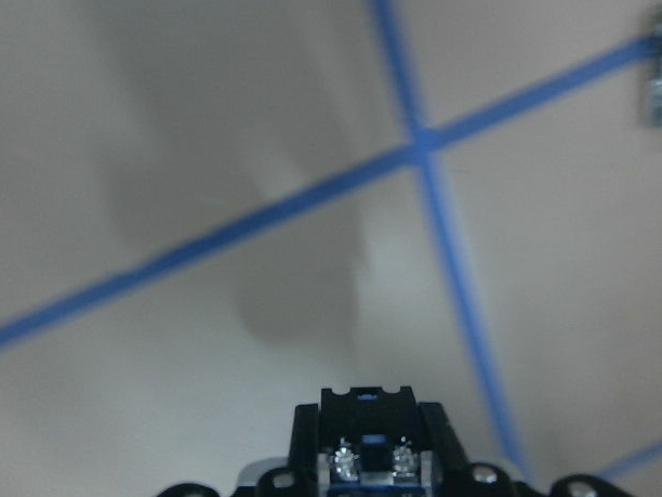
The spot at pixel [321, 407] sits 6 inches from the camera.
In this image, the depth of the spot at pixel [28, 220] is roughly 8 inches.
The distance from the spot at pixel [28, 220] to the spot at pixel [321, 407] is 6 inches.
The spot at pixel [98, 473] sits 9 inches from the camera.
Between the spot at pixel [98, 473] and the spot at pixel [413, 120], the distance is 9 inches.
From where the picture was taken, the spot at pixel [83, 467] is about 9 inches away.
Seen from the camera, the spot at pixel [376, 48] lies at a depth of 8 inches.
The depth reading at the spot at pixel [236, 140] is 8 inches.
